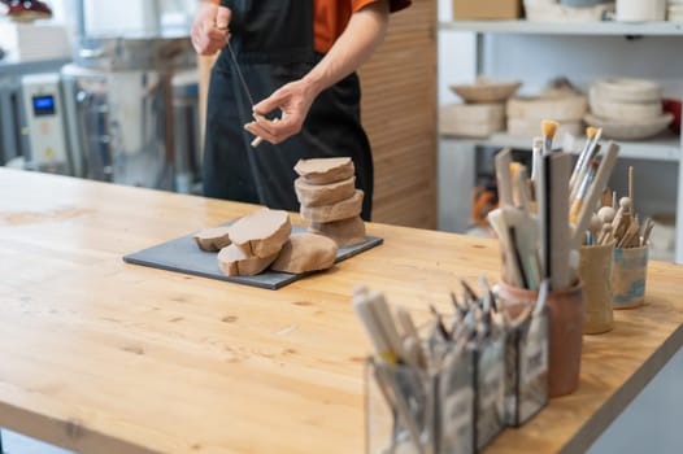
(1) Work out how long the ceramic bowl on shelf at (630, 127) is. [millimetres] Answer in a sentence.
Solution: The object referred to as the ceramic bowl on shelf at (630, 127) is roughly 206 mm long.
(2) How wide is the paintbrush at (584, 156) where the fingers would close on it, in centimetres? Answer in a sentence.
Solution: The paintbrush at (584, 156) has a width of 1.7 cm.
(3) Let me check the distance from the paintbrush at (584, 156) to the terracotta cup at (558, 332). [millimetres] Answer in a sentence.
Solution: In the real scene, the paintbrush at (584, 156) and the terracotta cup at (558, 332) are separated by 318 mm, point to point.
